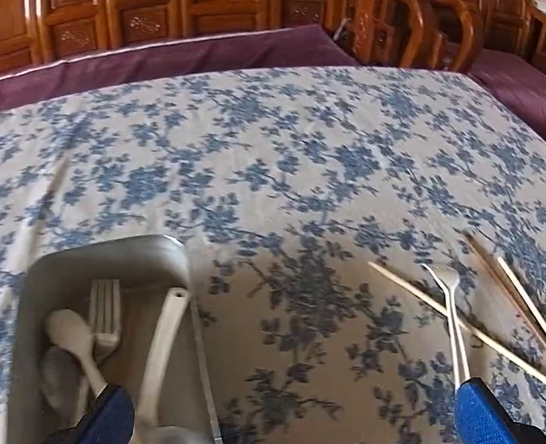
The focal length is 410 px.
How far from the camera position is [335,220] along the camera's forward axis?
0.377 m

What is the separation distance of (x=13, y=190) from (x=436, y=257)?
457 mm

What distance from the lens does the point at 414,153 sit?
47.5cm

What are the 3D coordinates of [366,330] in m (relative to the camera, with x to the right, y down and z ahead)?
(0.069, 0.079, 0.290)

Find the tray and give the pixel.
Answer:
(199, 351)

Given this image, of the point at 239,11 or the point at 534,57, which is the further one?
the point at 534,57

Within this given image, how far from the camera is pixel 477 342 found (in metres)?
0.281

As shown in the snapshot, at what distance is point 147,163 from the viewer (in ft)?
1.445

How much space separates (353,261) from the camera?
1.118 ft

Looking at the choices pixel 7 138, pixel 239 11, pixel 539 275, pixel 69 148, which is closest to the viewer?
pixel 539 275

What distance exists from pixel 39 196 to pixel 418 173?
0.418 meters

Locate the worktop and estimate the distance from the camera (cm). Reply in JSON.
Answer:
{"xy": [296, 163], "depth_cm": 44.4}

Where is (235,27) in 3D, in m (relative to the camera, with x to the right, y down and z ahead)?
(-0.119, -0.601, 1.166)

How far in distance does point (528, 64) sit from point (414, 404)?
1477 millimetres

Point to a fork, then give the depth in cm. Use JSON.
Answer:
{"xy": [105, 311], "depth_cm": 27.8}

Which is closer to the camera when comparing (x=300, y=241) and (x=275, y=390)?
(x=275, y=390)

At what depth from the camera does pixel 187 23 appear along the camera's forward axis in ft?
3.700

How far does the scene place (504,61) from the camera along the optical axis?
117.2 cm

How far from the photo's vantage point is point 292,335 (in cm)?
28.5

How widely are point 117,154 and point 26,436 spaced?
33.7cm
